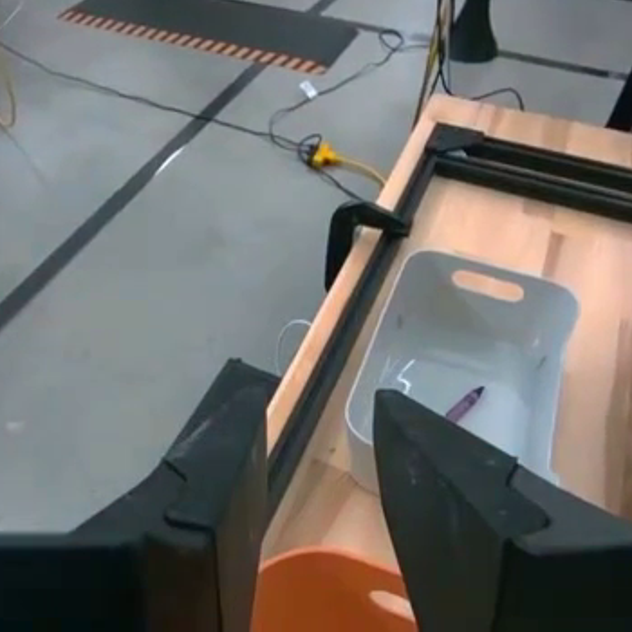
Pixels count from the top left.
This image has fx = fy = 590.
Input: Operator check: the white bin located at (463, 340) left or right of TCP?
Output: Right, that's it.
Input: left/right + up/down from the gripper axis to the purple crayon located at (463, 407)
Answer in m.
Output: Move 0.146 m right and 0.178 m down.
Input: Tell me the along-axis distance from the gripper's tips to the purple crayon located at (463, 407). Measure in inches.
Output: 12.7 in or so.
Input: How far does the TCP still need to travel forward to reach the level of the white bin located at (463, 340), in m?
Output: About 0.384 m along the axis.
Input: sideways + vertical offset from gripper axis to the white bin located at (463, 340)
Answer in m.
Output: Shift 0.161 m right and 0.145 m down.
